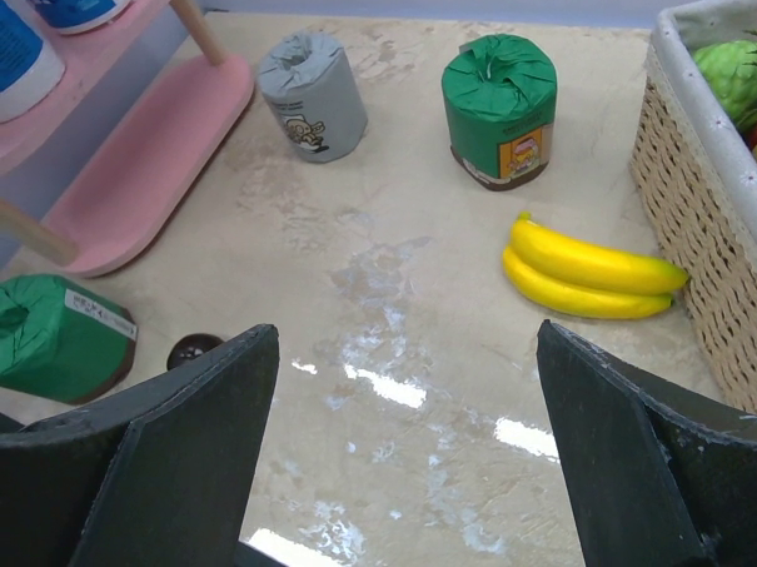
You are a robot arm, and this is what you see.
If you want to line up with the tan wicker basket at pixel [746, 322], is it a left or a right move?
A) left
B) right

B

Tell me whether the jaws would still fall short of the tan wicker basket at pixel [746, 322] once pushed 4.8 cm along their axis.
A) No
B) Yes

B

